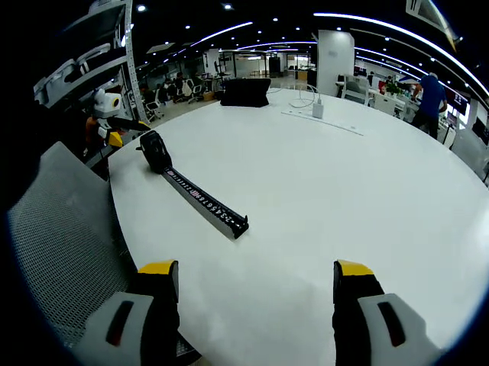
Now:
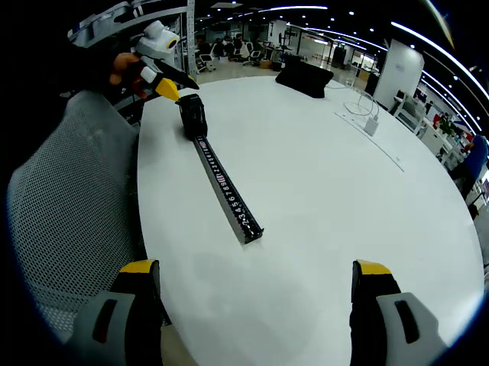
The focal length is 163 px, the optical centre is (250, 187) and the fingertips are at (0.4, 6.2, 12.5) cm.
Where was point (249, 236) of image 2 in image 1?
[237, 230]
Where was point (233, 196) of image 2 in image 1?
[210, 202]
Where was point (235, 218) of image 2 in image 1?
[218, 218]
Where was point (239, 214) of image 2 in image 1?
[220, 215]
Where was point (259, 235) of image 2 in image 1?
[245, 225]
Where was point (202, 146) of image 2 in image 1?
[170, 174]
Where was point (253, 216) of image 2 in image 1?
[234, 212]
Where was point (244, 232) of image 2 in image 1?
[230, 227]
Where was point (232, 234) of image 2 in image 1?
[220, 234]
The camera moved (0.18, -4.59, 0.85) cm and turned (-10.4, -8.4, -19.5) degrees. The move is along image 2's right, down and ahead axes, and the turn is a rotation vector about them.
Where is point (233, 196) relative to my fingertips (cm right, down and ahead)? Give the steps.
In image 1: (210, 202)
Lens distortion: small
Without the rotation = (210, 202) rotated by (10.4, 8.4, 19.5) degrees = (236, 163)
Disparity in y = 163 - 196 = -33 px
Pixels from centre = 163 - 187 = -24 px
Depth = (focal length · move down - pixels from centre · move ahead) / disparity = (163 · (-4.59) - (-24) · 0.85) / (-33) = (-748.17 - (-20.4)) / (-33) = -727.77 / (-33) = 22.1 cm
Right of the camera = (x - centre x) · depth / focal length = (233 - 250) · 22.1 / 163 = -2.3 cm
Down from the camera = (y - centre y) · depth / focal length = (196 - 187) · 22.1 / 163 = 1.2 cm
From the fingertips = (right, down, depth) - fingertips = (-2.3, 1.2, 22.1) - (0.4, 6.2, 12.5) = (-2.7, -5.0, 9.6) cm
Between the fingers? no
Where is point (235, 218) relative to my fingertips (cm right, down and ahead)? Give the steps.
In image 1: (218, 218)
Lens distortion: small
Without the rotation = (218, 218) rotated by (10.4, 8.4, 19.5) degrees = (239, 180)
Disparity in y = 180 - 218 = -38 px
Pixels from centre = 180 - 187 = -7 px
Depth = (focal length · move down - pixels from centre · move ahead) / disparity = (163 · (-4.59) - (-7) · 0.85) / (-38) = (-748.17 - (-5.95)) / (-38) = -742.22 / (-38) = 19.5 cm
Right of the camera = (x - centre x) · depth / focal length = (235 - 250) · 19.5 / 163 = -1.8 cm
Down from the camera = (y - centre y) · depth / focal length = (218 - 187) · 19.5 / 163 = 3.7 cm
From the fingertips = (right, down, depth) - fingertips = (-1.8, 3.7, 19.5) - (0.4, 6.2, 12.5) = (-2.2, -2.5, 7.0) cm
Between the fingers? no
